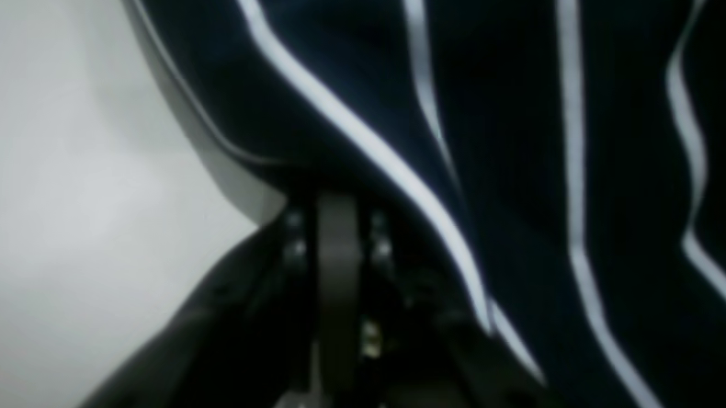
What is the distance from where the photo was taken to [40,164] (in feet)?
0.427

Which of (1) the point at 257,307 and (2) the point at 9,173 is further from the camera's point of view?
(2) the point at 9,173

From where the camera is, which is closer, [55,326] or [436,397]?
[436,397]

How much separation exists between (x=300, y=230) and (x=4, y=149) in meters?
0.091

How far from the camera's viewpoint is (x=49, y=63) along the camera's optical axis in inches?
5.25

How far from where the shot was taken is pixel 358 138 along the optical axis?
0.347 feet

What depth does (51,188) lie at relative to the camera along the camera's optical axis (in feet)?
0.426

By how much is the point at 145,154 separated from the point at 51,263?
0.038 metres

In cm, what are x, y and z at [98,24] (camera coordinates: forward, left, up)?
(13.7, 7.3, 5.0)

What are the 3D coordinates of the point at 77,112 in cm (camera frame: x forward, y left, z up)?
(13.3, 7.8, 2.5)

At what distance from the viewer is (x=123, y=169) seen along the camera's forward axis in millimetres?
133

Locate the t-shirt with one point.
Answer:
(561, 132)

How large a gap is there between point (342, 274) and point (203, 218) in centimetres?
5.8

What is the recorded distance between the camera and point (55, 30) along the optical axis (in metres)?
0.135

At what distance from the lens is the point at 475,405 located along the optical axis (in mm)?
63

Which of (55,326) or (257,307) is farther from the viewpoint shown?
(55,326)

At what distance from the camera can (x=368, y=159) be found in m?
0.105

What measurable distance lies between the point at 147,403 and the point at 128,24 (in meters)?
0.116
